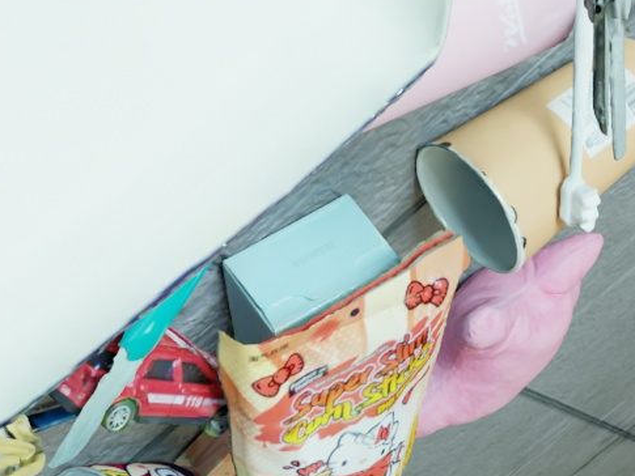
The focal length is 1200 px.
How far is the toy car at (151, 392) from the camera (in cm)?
56.9
